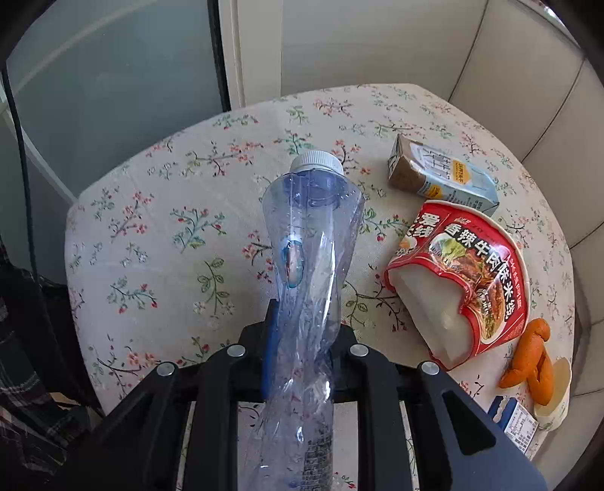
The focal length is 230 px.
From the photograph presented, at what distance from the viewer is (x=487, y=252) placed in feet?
0.38

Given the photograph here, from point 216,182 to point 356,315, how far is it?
0.16m

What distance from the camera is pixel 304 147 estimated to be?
219mm

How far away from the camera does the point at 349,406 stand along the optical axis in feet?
0.42

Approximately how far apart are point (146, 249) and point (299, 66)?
0.43 metres

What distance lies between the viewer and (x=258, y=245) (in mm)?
174

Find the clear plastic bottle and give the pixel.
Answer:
(309, 257)

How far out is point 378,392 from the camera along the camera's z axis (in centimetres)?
5.6

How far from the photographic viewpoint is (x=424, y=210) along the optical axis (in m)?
0.17

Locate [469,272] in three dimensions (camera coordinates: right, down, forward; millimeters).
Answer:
(106, 14, 115)

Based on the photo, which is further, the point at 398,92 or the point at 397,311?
the point at 398,92

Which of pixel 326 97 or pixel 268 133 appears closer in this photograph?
pixel 268 133

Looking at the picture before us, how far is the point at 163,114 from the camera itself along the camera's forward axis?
22.8 centimetres

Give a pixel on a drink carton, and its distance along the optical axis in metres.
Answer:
[441, 180], 0.179 metres

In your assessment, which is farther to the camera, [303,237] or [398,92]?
[398,92]

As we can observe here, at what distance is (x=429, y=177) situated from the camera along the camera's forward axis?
0.17m

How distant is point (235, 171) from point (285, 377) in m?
0.18

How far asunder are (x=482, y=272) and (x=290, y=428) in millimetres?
137

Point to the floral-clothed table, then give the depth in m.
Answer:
[158,226], 0.178 m

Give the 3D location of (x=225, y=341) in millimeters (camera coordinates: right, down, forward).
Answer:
(-49, 61, 143)
